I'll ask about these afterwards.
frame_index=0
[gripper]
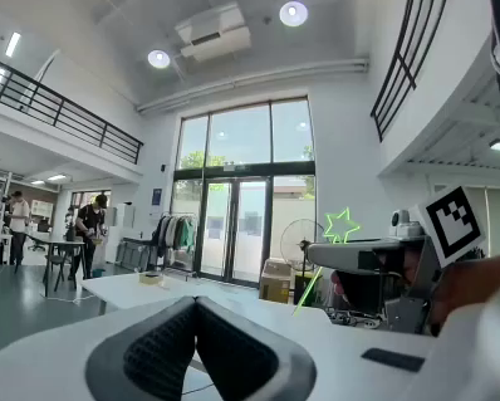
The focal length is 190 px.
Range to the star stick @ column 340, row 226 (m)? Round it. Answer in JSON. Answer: {"answer_m": 3.6}
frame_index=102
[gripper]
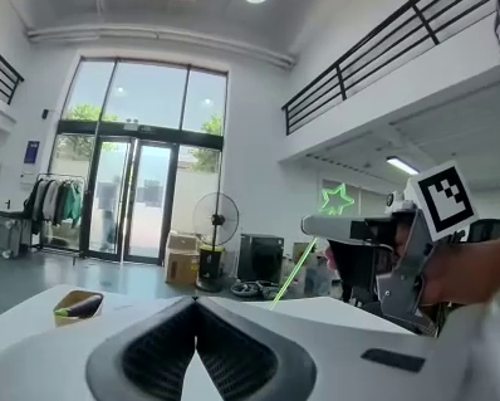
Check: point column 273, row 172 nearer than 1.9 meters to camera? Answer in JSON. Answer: {"answer": false}
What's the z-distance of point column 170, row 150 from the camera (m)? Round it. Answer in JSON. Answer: {"answer_m": 3.6}
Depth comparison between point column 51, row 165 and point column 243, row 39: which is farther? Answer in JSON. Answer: {"answer": "point column 243, row 39"}
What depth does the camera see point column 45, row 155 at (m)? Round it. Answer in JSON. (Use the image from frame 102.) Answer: {"answer_m": 2.2}
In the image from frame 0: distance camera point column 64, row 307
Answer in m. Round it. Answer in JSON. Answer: {"answer_m": 1.4}
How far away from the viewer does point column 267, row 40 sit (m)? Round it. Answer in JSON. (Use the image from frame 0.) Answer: {"answer_m": 4.2}
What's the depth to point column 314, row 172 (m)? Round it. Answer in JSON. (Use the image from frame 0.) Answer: {"answer_m": 4.3}
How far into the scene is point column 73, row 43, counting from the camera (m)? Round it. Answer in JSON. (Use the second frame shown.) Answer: {"answer_m": 2.4}
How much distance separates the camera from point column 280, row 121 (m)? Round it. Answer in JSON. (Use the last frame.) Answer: {"answer_m": 4.5}
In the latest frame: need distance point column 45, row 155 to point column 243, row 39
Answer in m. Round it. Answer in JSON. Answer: {"answer_m": 5.1}
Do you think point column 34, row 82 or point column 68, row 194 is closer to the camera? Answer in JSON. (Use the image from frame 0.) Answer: {"answer": "point column 34, row 82"}
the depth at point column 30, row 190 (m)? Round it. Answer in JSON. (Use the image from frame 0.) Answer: {"answer_m": 4.2}
